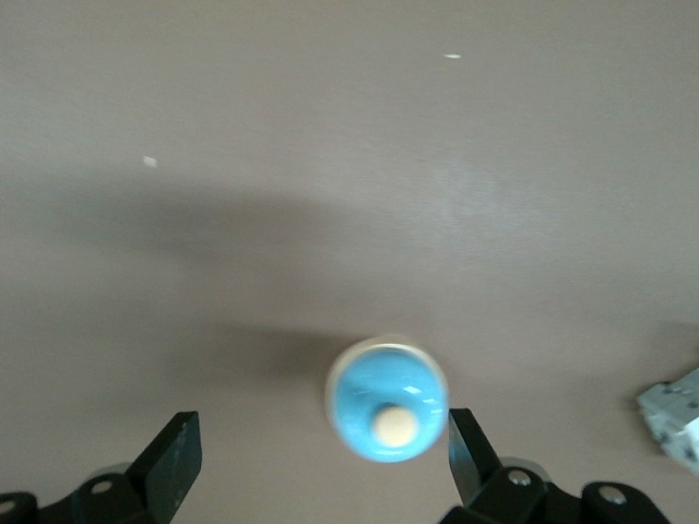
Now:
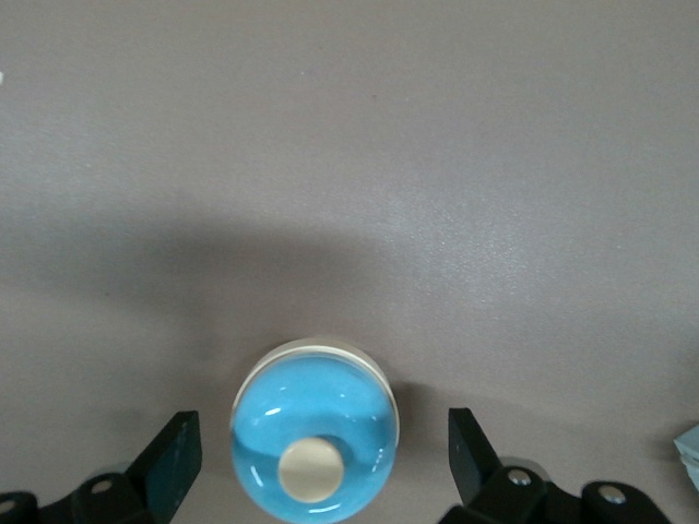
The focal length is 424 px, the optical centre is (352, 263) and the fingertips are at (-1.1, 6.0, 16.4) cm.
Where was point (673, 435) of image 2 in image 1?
[639, 392]
